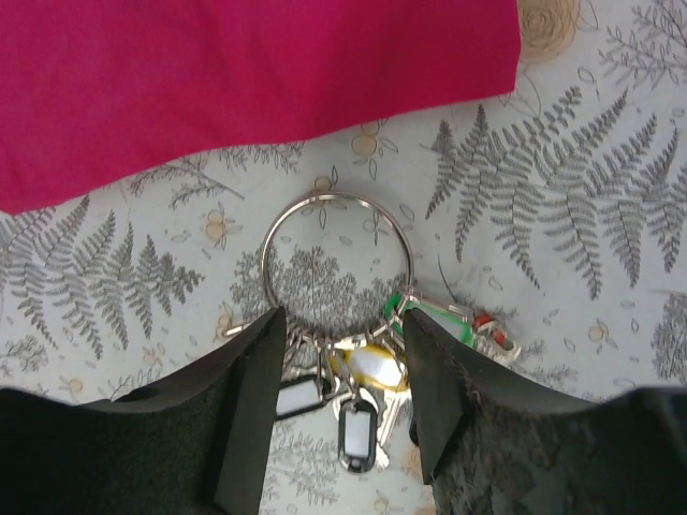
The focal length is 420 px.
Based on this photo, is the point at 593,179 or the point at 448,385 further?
the point at 593,179

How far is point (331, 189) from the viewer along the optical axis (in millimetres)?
222

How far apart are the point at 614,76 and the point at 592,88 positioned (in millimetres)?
11

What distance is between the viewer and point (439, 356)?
9.7 centimetres

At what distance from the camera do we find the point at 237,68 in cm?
19.4

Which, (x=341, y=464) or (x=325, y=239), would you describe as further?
(x=341, y=464)

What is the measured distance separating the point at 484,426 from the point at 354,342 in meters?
0.17

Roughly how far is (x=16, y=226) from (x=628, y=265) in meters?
0.34

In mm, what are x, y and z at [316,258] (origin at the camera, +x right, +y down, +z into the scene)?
(-17, -2, 229)

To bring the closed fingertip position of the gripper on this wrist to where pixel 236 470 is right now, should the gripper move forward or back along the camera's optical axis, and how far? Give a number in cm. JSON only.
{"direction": "back", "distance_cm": 6.5}

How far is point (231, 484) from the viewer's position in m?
0.08

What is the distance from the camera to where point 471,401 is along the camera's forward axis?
0.232 ft

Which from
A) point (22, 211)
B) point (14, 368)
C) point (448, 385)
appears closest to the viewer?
point (448, 385)

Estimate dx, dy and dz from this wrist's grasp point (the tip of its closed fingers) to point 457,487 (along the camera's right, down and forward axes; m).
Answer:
(0.022, 0.024, -0.071)

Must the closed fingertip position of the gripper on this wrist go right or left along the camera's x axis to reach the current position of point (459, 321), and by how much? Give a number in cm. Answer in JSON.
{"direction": "right", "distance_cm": 5.9}

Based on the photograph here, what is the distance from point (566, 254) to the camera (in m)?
0.21

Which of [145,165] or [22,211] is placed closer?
[145,165]

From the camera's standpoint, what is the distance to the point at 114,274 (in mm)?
246

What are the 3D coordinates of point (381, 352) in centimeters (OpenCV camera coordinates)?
(1.9, 5.0, 23.2)

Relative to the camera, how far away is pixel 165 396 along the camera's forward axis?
0.07 m

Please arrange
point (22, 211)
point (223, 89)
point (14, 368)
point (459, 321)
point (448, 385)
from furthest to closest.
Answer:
point (14, 368) > point (22, 211) > point (459, 321) > point (223, 89) > point (448, 385)

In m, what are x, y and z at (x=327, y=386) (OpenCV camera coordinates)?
(-0.011, 0.071, 0.241)

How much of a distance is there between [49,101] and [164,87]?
0.06m

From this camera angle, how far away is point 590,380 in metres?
0.22

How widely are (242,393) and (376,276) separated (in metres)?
0.15

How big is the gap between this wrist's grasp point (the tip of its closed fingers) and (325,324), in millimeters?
88

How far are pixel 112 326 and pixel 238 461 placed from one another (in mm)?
206
